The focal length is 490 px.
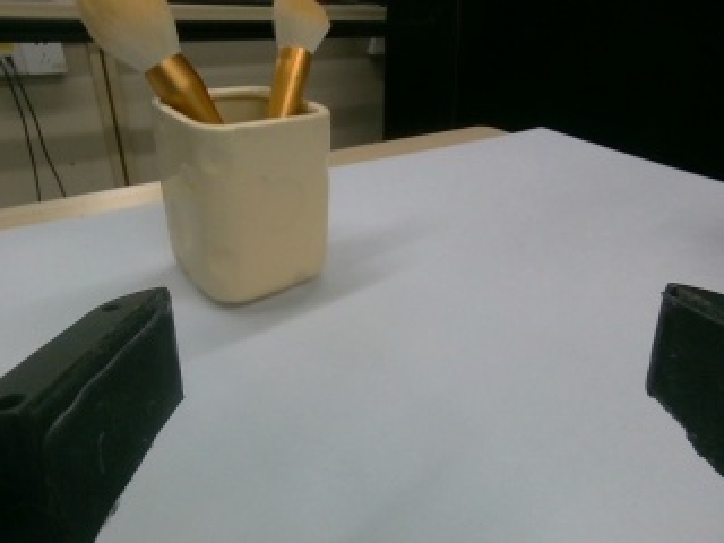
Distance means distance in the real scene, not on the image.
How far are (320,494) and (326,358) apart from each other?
0.260ft

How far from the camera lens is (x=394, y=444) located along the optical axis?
0.215 m

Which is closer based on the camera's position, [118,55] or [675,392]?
[675,392]

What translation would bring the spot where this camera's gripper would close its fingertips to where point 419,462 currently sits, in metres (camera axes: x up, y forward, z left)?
(-0.074, 0.094, -0.014)

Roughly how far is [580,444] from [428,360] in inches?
3.24

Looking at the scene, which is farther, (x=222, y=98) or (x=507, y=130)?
(x=507, y=130)

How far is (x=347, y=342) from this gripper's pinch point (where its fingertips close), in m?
0.162

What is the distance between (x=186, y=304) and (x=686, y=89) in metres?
1.055

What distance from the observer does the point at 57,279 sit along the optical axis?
30.7 centimetres

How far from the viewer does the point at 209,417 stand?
222 mm

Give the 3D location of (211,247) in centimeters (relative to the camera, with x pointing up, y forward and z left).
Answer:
(1.3, 26.8, 8.2)

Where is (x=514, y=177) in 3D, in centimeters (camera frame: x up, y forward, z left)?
(10.0, 51.9, -16.2)

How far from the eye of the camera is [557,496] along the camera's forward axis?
0.197m

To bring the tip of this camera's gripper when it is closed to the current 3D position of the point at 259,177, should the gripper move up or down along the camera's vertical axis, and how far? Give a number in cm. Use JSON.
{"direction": "up", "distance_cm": 5.6}

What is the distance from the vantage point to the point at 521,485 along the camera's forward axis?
0.201 m

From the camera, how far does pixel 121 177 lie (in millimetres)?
1415

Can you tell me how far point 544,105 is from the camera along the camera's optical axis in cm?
125.8

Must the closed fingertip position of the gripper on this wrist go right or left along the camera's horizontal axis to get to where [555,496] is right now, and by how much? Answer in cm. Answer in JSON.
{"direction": "right", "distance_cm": 6.8}

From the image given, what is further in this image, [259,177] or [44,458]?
[259,177]

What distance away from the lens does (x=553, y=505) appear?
0.637ft

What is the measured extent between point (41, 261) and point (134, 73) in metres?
1.204

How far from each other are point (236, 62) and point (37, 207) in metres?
1.198

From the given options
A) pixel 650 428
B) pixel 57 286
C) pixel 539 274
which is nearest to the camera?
pixel 650 428

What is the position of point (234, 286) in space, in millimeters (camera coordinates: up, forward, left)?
(-8, 279, 73)

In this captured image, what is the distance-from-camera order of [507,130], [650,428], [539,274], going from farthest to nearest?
[507,130], [539,274], [650,428]

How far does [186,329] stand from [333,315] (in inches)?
3.28

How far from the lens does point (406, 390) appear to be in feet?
0.800
